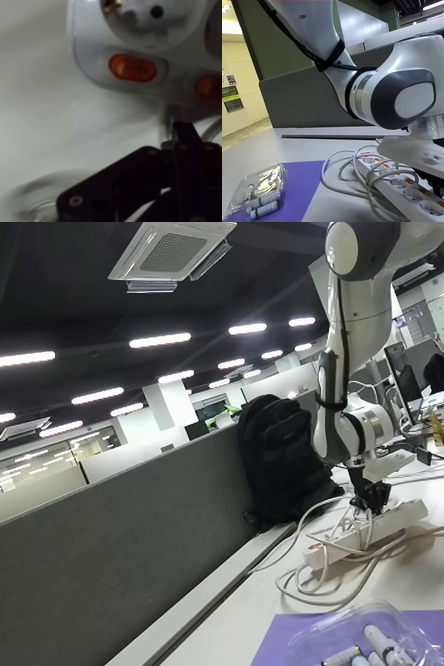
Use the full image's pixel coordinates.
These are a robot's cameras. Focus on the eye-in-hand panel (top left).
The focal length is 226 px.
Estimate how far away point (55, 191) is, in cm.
20.9
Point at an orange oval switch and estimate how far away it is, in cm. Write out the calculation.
Pixel: (132, 68)
Edge pixels: (129, 80), (135, 56)
Size in pixels = sqrt((135 - 129)^2 + (80 - 56)^2) = 25 px
Physical size: about 1.3 cm
Distance from the camera = focal length * physical size / size in pixels = 226 * 1.3 / 25 = 11.8 cm
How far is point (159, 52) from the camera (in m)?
0.107
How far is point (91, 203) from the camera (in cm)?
8.5
